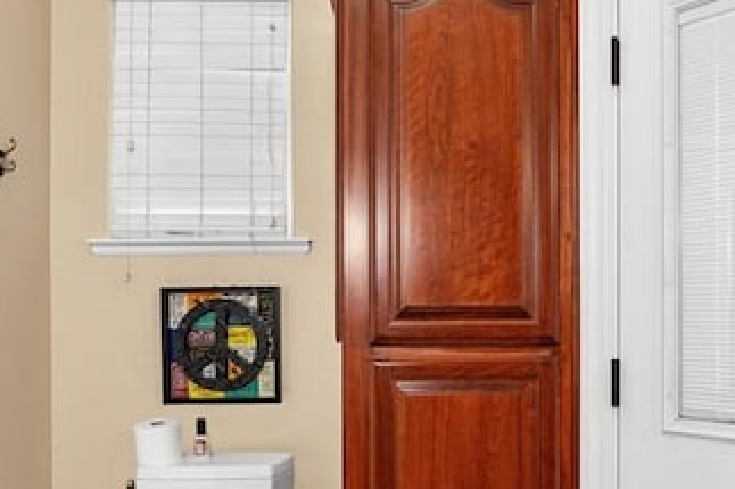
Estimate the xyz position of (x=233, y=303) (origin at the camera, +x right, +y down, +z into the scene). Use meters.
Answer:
(-0.43, 0.20, 2.41)

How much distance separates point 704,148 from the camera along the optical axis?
4.86 ft

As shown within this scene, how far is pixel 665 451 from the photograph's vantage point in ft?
4.82

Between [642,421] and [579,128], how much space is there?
0.65 metres

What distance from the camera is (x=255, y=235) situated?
2.41 meters

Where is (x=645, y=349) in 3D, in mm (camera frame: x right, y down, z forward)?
(584, 221, 1511)

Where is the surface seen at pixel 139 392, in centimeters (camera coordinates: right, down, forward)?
(-74, 49, 243)

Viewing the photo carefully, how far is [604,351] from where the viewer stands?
1.56 m

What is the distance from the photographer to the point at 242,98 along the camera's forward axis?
2.51 meters

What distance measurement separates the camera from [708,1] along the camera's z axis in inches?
59.1

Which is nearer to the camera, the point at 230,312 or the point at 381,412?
the point at 381,412

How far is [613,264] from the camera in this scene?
1.57 metres

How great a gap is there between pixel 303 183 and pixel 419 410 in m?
1.08

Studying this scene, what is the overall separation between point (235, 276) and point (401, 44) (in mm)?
1045

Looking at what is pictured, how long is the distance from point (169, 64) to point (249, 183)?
18.1 inches

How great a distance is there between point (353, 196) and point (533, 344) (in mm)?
515

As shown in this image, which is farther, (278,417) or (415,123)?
(278,417)

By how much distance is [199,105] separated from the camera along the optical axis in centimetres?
251

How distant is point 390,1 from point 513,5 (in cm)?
27

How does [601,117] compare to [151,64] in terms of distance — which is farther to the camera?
[151,64]

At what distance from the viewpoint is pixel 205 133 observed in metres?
2.50
